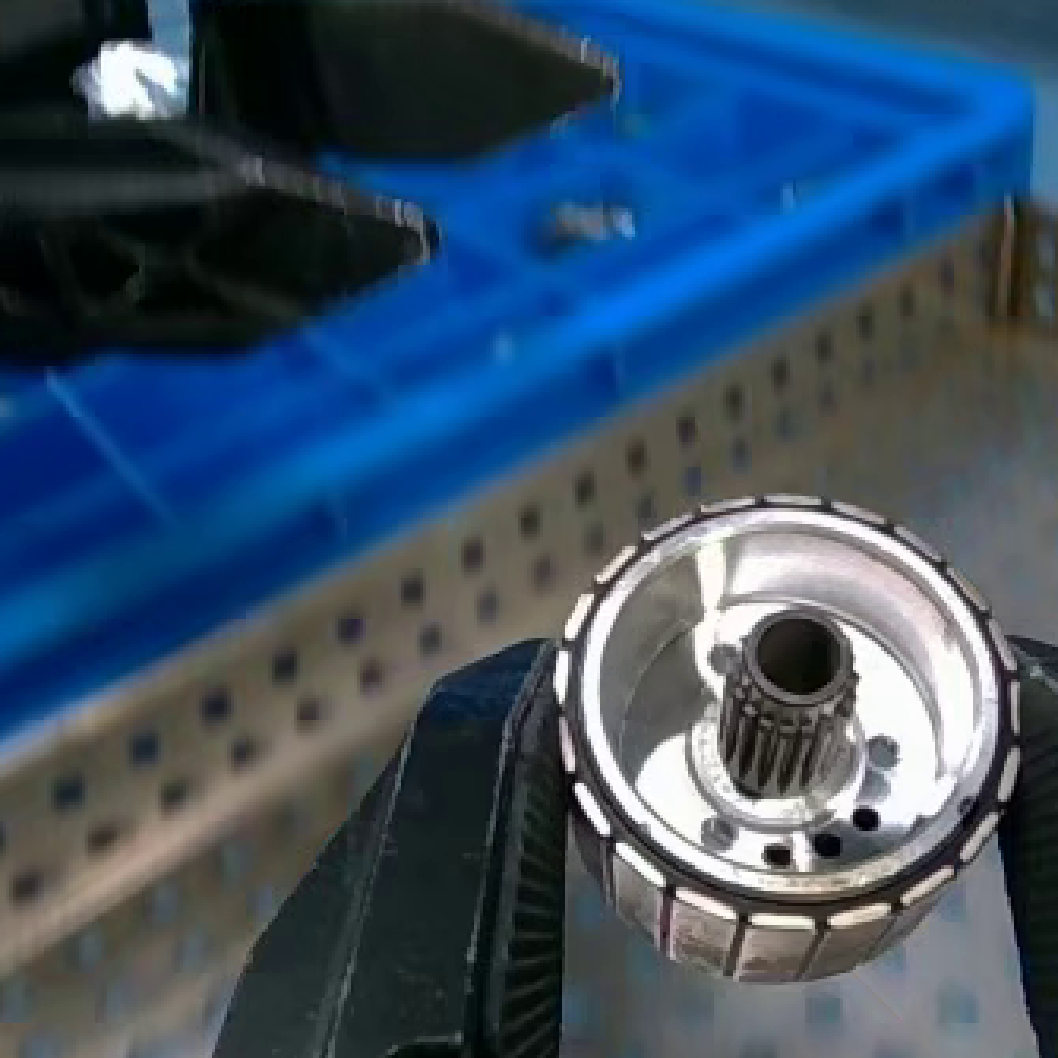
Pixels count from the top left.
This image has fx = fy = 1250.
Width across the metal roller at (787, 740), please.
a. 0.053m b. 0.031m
b.
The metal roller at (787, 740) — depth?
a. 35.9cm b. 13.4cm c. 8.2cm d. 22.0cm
c.
